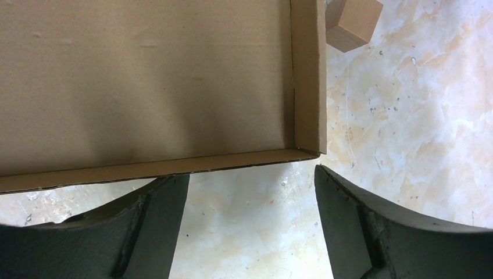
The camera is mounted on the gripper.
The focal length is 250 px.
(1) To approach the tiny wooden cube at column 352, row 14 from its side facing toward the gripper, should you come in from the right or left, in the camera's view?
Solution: left
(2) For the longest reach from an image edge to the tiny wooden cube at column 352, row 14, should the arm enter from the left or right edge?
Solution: left
